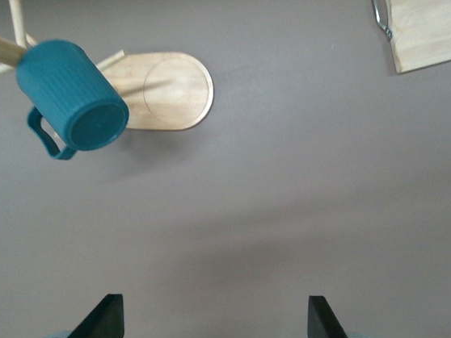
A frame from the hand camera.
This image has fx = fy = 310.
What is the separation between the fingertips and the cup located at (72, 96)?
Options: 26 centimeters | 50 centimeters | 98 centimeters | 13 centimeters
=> 26 centimeters
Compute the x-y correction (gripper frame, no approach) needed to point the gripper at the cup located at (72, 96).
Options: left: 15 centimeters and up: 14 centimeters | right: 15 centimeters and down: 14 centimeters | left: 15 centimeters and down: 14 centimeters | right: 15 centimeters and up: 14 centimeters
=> left: 15 centimeters and up: 14 centimeters
